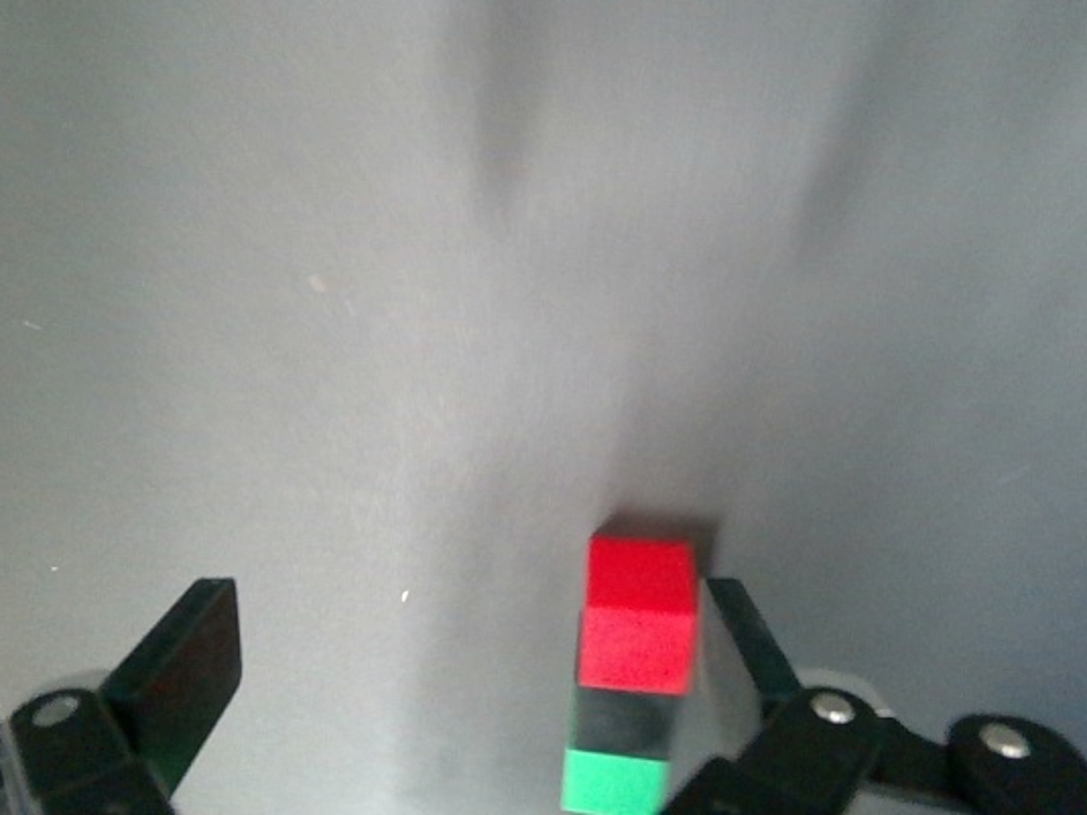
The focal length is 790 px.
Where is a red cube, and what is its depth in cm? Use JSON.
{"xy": [643, 582], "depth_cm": 25.5}
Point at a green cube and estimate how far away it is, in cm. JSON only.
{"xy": [602, 783], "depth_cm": 28.1}
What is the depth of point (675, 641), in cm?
24.2
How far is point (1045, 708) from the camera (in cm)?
28.2
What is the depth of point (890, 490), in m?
0.255
